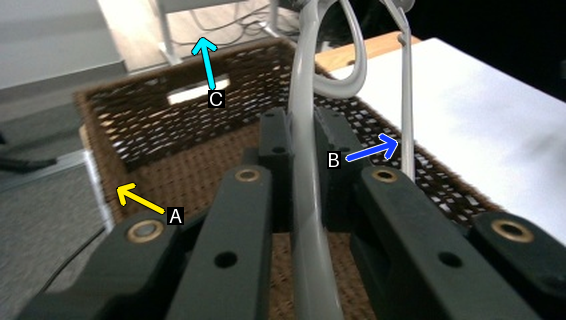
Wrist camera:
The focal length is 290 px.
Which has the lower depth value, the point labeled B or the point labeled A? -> The point labeled A
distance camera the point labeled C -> 194.2 cm
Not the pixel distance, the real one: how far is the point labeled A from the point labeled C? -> 192.7 cm
